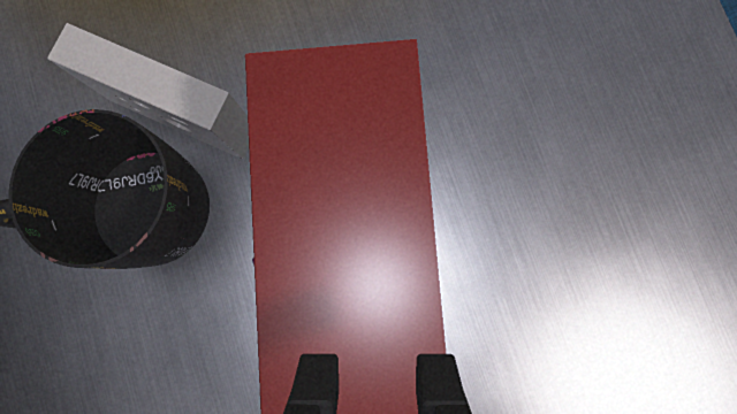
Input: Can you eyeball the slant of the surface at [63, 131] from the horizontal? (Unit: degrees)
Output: 90
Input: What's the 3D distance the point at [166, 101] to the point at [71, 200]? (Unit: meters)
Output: 0.093
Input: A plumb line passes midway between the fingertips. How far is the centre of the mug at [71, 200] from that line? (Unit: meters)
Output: 0.161
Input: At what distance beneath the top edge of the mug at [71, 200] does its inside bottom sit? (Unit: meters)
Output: 0.072
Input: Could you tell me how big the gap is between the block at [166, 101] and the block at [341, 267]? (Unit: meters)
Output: 0.037
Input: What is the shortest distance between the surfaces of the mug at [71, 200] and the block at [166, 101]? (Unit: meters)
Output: 0.012
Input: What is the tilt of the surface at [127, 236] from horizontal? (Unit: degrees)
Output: 0
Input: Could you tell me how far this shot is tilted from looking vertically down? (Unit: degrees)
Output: 8
